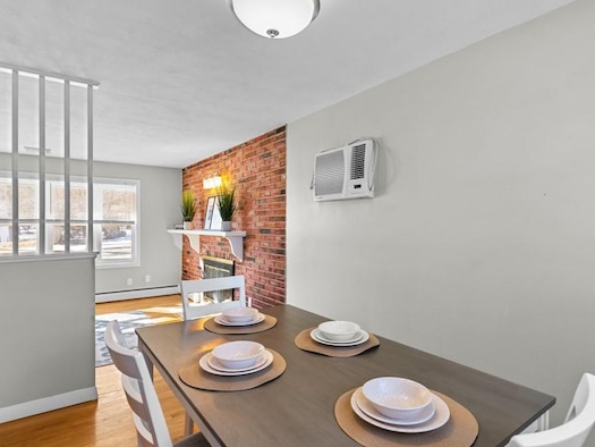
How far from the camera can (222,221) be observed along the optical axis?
13.6ft

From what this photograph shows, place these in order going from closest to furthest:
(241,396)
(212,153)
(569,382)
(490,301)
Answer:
(241,396)
(569,382)
(490,301)
(212,153)

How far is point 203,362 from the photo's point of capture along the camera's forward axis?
3.98 feet

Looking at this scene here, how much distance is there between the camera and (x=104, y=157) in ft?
16.2

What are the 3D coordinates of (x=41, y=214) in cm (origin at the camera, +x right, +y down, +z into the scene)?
(-173, -6, 240)

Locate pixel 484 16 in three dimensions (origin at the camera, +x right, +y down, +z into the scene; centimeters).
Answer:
(88, -97, 158)

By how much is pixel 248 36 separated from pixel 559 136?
157cm

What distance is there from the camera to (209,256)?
4995mm

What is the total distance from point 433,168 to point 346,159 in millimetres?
692

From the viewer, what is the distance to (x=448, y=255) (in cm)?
193

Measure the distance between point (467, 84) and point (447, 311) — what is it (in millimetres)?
1274

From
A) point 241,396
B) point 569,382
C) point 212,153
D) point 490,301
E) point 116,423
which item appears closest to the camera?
point 241,396

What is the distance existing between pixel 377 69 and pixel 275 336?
5.56 feet

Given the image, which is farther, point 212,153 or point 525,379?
point 212,153

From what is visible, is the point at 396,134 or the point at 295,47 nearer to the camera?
the point at 295,47

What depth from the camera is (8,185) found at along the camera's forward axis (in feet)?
15.7

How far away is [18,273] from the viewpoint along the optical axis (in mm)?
2236

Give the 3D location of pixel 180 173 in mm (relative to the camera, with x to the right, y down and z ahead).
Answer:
(-1992, -866, 5992)

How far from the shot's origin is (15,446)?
194 centimetres

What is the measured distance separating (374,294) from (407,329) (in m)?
0.34

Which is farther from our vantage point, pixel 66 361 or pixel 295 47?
pixel 66 361

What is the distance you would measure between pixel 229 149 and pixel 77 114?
1674mm

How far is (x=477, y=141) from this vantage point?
1800 mm
